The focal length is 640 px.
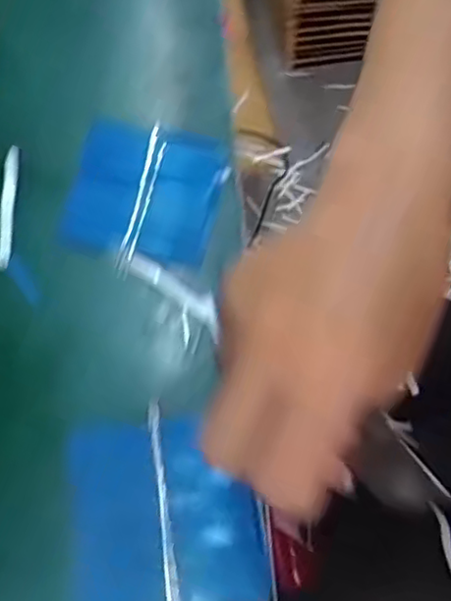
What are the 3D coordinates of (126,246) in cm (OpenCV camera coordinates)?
(-4.9, -2.7, 31.7)

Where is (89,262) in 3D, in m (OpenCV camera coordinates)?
(-0.067, -0.019, 0.315)

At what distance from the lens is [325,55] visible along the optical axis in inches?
49.80

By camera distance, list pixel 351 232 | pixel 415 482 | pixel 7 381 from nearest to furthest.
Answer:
pixel 415 482
pixel 351 232
pixel 7 381

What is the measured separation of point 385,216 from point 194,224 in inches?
4.74

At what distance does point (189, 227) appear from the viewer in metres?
0.321

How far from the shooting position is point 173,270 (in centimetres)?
31.3

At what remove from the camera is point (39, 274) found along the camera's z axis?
0.313 meters

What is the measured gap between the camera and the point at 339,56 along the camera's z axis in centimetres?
126.6

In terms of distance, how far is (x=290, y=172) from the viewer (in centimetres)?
120.4

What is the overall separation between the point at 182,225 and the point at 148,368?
0.243ft

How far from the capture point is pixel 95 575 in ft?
0.853

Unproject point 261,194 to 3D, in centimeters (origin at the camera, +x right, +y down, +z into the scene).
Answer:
(6.4, -19.0, 113.0)

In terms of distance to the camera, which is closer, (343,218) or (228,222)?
(343,218)

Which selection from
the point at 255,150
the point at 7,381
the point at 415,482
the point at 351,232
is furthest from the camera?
the point at 255,150

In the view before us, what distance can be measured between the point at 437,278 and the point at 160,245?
0.476 ft

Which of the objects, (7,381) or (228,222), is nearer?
(7,381)

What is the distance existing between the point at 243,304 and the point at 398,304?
5.0cm

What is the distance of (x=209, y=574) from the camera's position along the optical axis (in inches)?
10.52

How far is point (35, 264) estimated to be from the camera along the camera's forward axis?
315 mm

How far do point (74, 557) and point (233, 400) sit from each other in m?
0.106

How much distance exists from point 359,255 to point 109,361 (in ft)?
0.440

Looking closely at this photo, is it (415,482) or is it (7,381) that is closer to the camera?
(415,482)
